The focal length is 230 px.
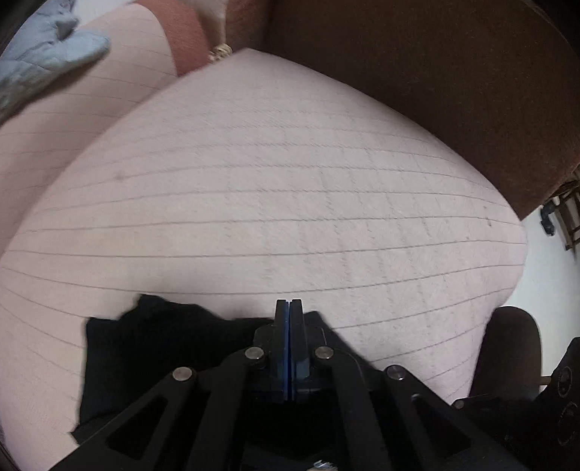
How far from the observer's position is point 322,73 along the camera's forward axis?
1.307 feet

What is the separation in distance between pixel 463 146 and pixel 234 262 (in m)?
0.407

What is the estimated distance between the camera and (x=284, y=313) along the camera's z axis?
10.7cm

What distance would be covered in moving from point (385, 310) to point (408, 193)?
0.469 feet

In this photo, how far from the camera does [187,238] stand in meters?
0.205

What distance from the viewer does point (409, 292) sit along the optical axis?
194 millimetres

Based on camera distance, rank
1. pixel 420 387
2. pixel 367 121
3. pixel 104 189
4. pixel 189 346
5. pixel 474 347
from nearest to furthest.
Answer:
pixel 420 387 < pixel 189 346 < pixel 474 347 < pixel 104 189 < pixel 367 121

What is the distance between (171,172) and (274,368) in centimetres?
24.1

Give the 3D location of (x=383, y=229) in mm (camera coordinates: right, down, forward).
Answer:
(95, -7, 222)

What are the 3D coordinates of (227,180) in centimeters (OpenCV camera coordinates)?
(-6.6, -5.9, 23.5)

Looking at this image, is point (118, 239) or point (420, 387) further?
point (118, 239)

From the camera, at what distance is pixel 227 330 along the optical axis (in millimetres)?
150

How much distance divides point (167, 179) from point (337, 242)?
19.7 centimetres

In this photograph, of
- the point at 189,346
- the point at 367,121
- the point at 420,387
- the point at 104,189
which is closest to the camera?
the point at 420,387

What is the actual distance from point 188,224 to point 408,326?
0.229m

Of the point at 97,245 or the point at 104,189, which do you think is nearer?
the point at 97,245

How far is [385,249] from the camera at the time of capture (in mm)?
212

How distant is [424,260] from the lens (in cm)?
21.0

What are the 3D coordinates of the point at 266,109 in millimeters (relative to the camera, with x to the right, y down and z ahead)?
(-32, -179, 294)

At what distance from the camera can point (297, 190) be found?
0.236 metres

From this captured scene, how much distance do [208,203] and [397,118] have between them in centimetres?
32.7

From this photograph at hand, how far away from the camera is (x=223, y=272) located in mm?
194

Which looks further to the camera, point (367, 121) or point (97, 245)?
point (367, 121)
